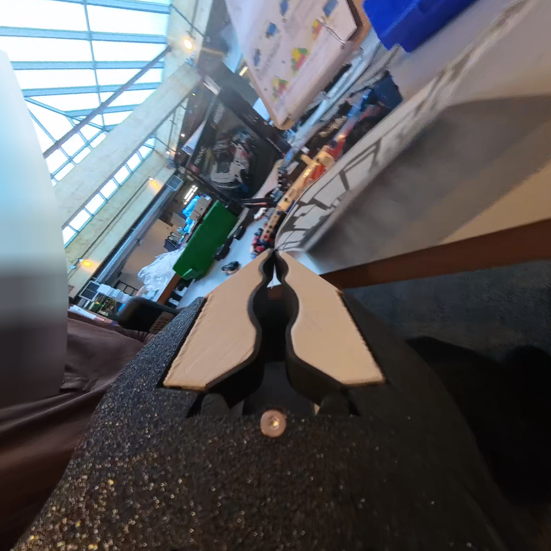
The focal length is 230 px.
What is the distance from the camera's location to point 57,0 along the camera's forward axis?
4058mm

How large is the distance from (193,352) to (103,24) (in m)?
7.89

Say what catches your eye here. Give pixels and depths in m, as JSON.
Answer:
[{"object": "instruction booklet", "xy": [298, 53], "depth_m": 0.584}, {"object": "holographic sticker sheet", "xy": [343, 184], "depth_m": 0.215}, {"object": "black set box", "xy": [235, 161], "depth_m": 0.815}, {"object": "green box", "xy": [208, 238], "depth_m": 0.858}, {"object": "blue bin", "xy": [417, 21], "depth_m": 0.331}]

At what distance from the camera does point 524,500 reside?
0.912 ft

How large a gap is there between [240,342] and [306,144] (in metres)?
0.31

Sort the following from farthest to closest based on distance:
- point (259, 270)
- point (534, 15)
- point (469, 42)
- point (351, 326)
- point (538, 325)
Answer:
1. point (538, 325)
2. point (469, 42)
3. point (534, 15)
4. point (259, 270)
5. point (351, 326)

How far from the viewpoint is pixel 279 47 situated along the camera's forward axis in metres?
0.61

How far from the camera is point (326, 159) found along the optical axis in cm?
29.7

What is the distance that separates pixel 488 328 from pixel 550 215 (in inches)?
30.22

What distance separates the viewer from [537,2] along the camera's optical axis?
7.59 inches

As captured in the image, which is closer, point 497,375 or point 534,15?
point 534,15

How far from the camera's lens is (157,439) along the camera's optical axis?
1.92 inches

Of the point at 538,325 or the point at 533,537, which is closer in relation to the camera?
the point at 533,537

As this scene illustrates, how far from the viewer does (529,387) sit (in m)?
0.32

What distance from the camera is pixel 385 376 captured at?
66 mm

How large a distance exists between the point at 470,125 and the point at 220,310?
23.4 cm

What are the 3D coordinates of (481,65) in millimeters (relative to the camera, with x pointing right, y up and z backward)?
(185, 188, -207)

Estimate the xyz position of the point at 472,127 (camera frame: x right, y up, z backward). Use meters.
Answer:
(0.150, 0.113, -0.176)
